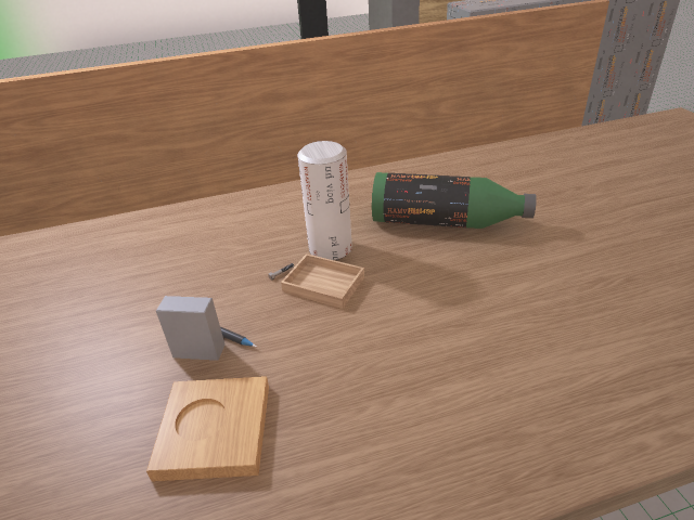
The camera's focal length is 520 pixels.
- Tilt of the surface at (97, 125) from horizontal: 90 degrees
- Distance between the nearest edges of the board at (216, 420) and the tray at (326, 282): 4.7 inches
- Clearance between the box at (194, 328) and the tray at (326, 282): 3.7 inches
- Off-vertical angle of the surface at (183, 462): 90 degrees
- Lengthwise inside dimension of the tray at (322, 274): 2.8 inches
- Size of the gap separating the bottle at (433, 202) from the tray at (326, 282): 3.7 inches
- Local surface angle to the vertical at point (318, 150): 90 degrees
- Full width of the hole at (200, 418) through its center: 1.7 inches
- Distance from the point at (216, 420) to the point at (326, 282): 8.2 inches
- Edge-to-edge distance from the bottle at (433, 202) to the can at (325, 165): 1.5 inches
